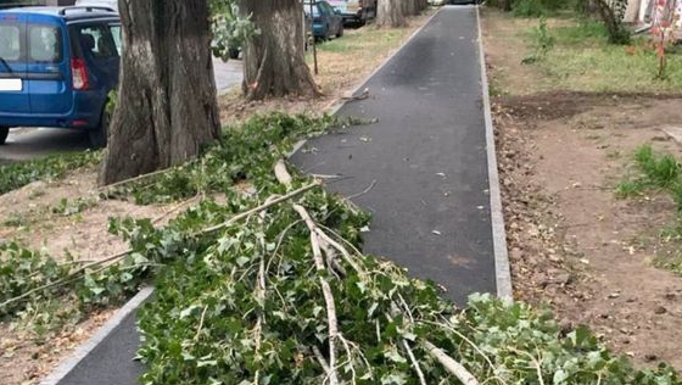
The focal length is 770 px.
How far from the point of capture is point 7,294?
5097mm

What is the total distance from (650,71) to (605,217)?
9.77 metres

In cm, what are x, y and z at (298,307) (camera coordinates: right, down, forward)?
(-22, 62, 409)

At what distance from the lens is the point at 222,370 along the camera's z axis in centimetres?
360

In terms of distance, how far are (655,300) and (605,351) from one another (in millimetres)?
1625

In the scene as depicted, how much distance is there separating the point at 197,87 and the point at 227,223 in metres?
3.47

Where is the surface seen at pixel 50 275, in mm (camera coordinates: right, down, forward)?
(-1990, 572, 5231)

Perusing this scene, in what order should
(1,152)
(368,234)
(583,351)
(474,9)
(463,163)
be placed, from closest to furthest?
(583,351), (368,234), (463,163), (1,152), (474,9)

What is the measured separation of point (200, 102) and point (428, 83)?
7256mm

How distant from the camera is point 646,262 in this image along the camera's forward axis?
573 centimetres

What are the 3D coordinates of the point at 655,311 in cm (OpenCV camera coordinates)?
(201, 76, 492)

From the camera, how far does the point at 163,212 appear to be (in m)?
7.09

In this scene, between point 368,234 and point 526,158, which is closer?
point 368,234

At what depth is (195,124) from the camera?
329 inches

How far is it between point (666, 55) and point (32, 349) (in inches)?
643

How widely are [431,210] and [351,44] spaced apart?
17.9m

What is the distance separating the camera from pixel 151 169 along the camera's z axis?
8249 mm

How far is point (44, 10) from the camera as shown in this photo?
32.8 feet

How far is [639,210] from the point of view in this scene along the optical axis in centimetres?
689

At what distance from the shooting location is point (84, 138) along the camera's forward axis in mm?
11458

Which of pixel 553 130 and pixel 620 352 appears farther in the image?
pixel 553 130

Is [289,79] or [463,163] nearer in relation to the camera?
[463,163]

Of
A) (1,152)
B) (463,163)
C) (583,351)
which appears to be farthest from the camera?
(1,152)
